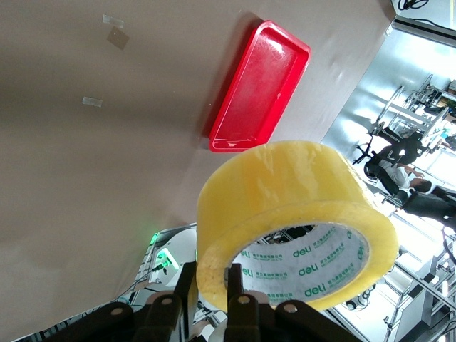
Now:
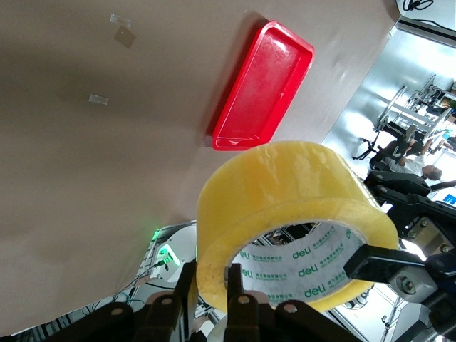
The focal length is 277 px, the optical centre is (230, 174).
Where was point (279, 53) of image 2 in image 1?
[275, 54]
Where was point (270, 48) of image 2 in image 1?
[266, 49]
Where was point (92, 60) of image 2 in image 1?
[84, 61]
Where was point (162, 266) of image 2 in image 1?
[161, 271]
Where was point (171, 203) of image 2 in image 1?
[169, 206]
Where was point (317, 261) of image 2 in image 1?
[317, 260]
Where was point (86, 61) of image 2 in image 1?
[79, 63]
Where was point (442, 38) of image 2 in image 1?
[439, 36]
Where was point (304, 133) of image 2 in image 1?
[302, 134]
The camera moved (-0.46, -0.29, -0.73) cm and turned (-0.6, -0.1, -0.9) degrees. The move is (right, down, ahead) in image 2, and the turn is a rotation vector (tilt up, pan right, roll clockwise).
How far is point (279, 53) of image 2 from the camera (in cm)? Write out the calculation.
Match in image 1: (275, 54)
Lens distortion: small
Corrected for the turn = (275, 54) rotated by (0.6, 0.1, 0.9) degrees = (278, 51)
Disparity in y = 51 - 53 = -2 px, too small to triangulate
Depth ≈ 73.9 cm
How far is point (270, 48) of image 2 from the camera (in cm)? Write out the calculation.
Match in image 1: (266, 49)
Lens distortion: small
Corrected for the turn = (266, 49) rotated by (0.6, 0.1, 0.9) degrees = (269, 46)
Disparity in y = 46 - 48 = -2 px, too small to triangulate
Depth ≈ 70.1 cm
